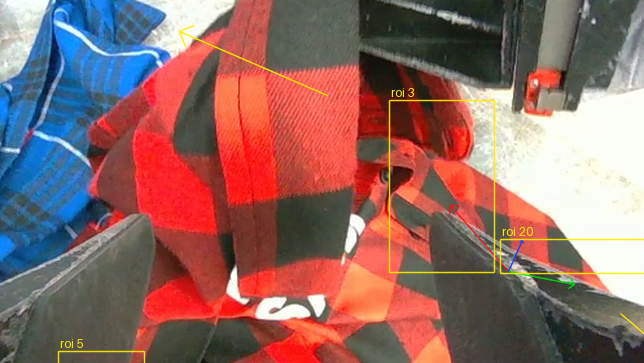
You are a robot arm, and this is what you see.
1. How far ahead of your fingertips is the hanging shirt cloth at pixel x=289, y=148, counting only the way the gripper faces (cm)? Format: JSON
{"estimate_cm": 1}
